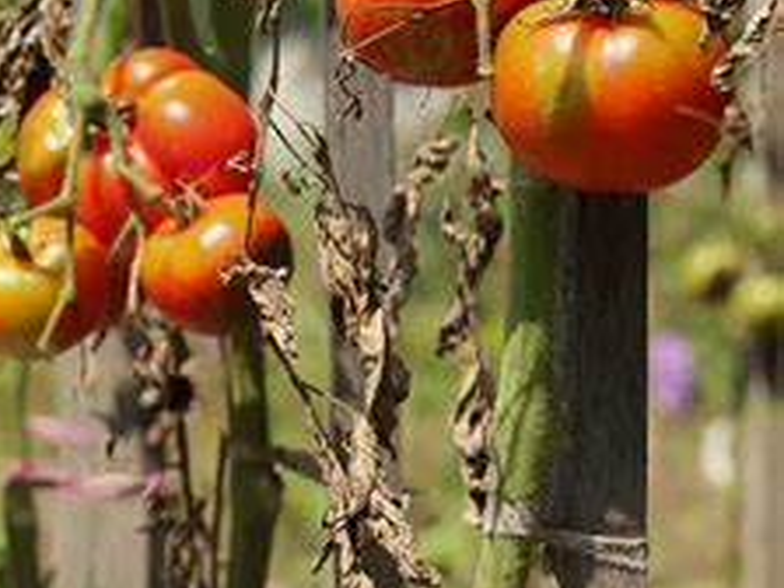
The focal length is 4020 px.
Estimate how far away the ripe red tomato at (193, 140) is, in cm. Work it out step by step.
Endpoints: (201, 68), (202, 197)
Physical size ≈ 4.7 cm
Size in pixels = √((202 − 201)² + (197 − 68)²) = 129 px
Distance from the camera = focal length × physical size ÷ size in pixels = 4020 × 4.7 ÷ 129 = 146.5 cm
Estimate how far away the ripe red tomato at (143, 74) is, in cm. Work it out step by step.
Endpoints: (104, 94), (185, 53)
Physical size ≈ 3.4 cm
Size in pixels = √((185 − 104)² + (94 − 53)²) = 91 px
Distance from the camera = focal length × physical size ÷ size in pixels = 4020 × 3.4 ÷ 91 = 150.2 cm
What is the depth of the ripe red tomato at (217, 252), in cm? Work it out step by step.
Endpoints: (138, 264), (293, 263)
Physical size ≈ 5.5 cm
Size in pixels = √((293 − 138)² + (264 − 263)²) = 155 px
Distance from the camera = focal length × physical size ÷ size in pixels = 4020 × 5.5 ÷ 155 = 142.6 cm
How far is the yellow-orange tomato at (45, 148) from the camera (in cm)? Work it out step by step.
Endpoints: (58, 91), (29, 204)
Physical size ≈ 4.3 cm
Size in pixels = √((58 − 29)² + (204 − 91)²) = 117 px
Distance from the camera = focal length × physical size ÷ size in pixels = 4020 × 4.3 ÷ 117 = 147.7 cm
